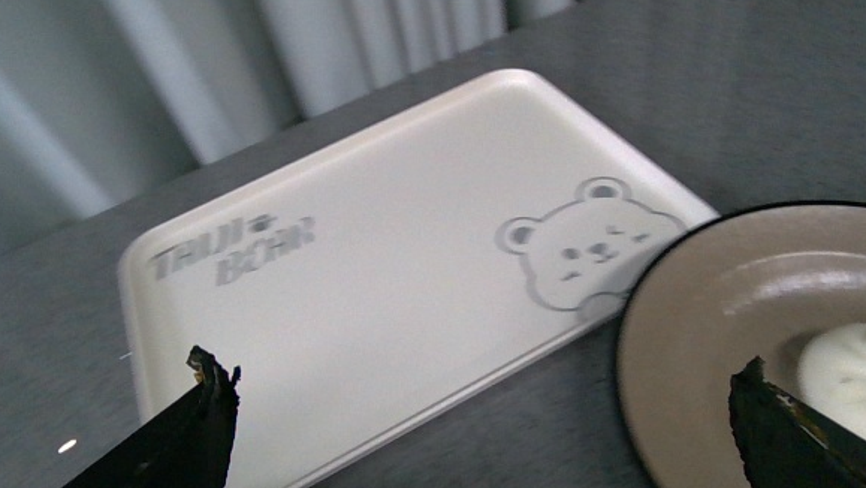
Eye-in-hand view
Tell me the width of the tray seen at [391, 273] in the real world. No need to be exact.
roughly 39 centimeters
